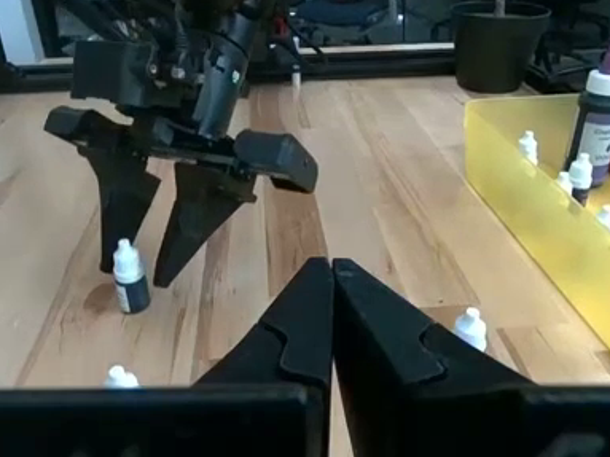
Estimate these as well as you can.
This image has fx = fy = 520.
Would 'it's to the left of the purple bottle near 604,97' be a correct hint for locating the small white-capped bottle near 470,325 in this photo?
A: yes B: no
A: yes

To correct an aim that landed on the small white-capped bottle near 470,325 when the purple bottle near 604,97 was the target, which way in the image should it move, right or left?
A: right B: left
A: right

A robot reported the small white-capped bottle near 470,325 as the less distant object compared with the purple bottle near 604,97. Was that report accurate?
A: yes B: no
A: yes

With scissors working down from the picture's top, which of the small white-capped bottle near 470,325 or the purple bottle near 604,97 do they reach first?
A: the purple bottle B: the small white-capped bottle
A: the purple bottle

